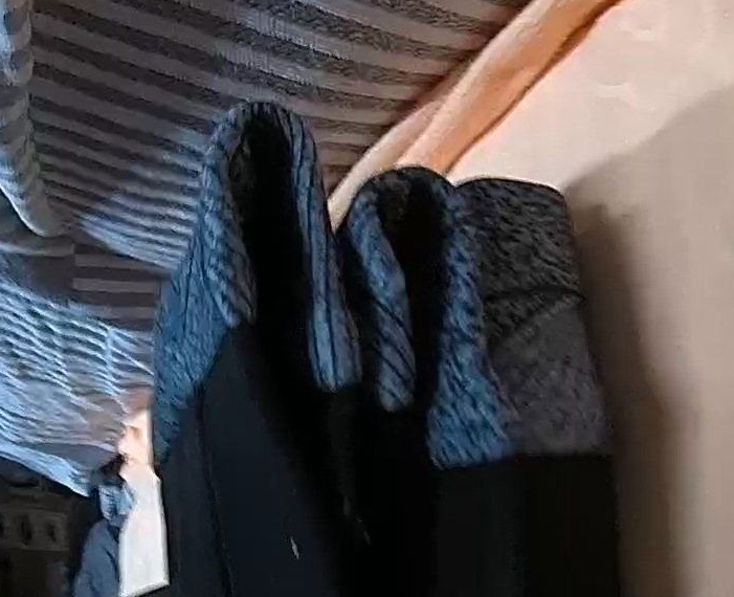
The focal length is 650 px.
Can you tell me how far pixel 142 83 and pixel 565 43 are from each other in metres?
0.122

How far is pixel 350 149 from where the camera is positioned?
219mm

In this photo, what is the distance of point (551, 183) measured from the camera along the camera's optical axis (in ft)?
0.474

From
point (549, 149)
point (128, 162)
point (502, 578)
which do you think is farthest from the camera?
point (128, 162)

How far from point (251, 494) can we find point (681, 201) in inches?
3.63

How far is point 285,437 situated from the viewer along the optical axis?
0.099 metres

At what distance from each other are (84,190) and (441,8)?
0.519 feet

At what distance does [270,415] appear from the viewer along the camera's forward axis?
3.94 inches

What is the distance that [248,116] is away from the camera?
11.5 cm

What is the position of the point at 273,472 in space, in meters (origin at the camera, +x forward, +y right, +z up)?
(0.098, -0.015, -0.027)

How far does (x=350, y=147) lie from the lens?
0.218 m

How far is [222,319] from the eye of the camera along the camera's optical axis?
0.357 ft

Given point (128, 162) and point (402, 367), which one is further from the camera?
point (128, 162)

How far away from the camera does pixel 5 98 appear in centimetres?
16.9

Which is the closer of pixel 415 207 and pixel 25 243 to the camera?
pixel 415 207

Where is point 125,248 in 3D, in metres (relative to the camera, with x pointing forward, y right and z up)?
(0.291, -0.114, 0.028)

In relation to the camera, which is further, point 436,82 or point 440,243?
point 436,82

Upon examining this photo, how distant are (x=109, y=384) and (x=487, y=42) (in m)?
0.384

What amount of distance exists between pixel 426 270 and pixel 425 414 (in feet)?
0.081

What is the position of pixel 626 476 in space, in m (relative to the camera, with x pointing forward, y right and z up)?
(0.111, 0.049, -0.032)

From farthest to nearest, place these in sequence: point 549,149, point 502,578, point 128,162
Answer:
point 128,162 > point 549,149 > point 502,578

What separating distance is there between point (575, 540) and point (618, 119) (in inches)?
3.41

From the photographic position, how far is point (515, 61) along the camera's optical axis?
0.523 feet
